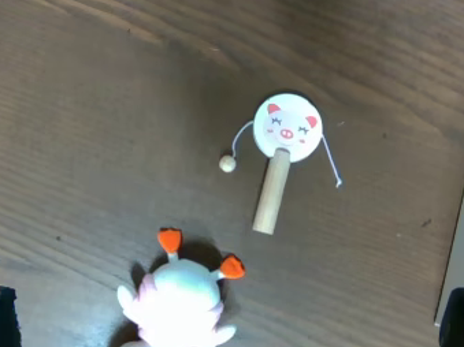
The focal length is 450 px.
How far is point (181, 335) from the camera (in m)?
0.270
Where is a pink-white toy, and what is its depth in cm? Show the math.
Position in the image: (175, 305)
Opposite edges: (123, 309), (228, 339)
Apparent size = √((228 − 123)² + (339 − 309)²) = 109 px
Physical size ≈ 7.0 cm
Depth = focal length × physical size ÷ apparent size = 450 × 7.0 ÷ 109 = 28.9 cm
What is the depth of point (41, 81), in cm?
32.6
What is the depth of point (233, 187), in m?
0.324
